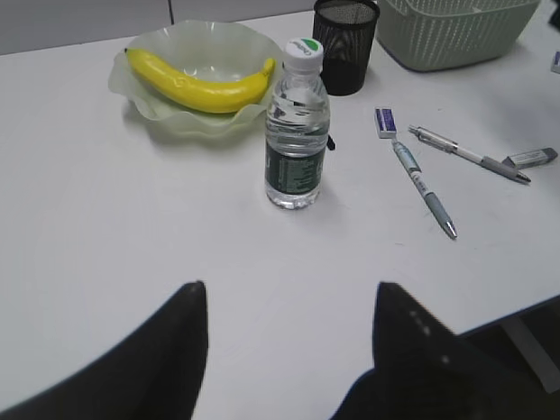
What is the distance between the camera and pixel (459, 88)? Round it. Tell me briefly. Close to 61 centimeters.
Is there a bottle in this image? Yes
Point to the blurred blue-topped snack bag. I don't see any blurred blue-topped snack bag in this image.
